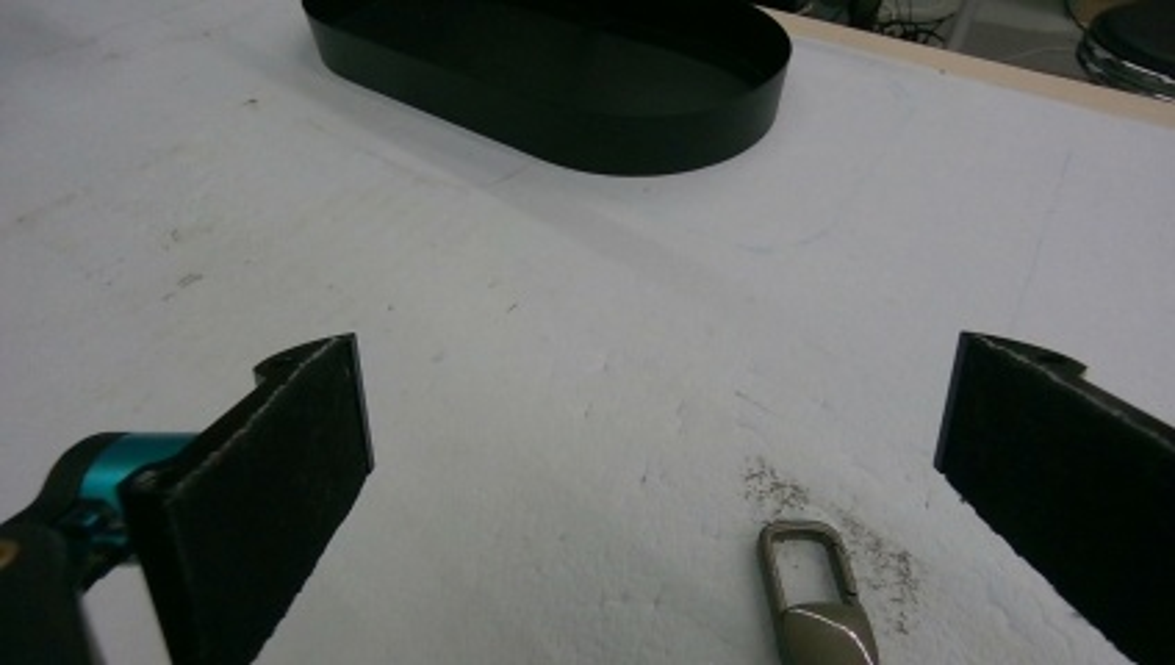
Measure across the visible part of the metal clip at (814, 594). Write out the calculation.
Real size ≈ 2.1 cm
Edges: (772, 604), (856, 586)
Size in pixels = √((856 − 772)² + (604 − 586)²) = 86 px
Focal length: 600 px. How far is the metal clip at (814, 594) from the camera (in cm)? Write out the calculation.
Distance from the camera = focal length × real size / size in pixels = 600 × 2.1 / 86 = 14.7 cm
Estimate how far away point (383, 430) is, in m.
0.182
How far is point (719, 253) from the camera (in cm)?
23.4
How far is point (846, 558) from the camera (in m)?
0.150
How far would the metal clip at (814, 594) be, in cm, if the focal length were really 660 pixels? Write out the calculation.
Distance from the camera = focal length × real size / size in pixels = 660 × 2.1 / 86 = 16.1 cm
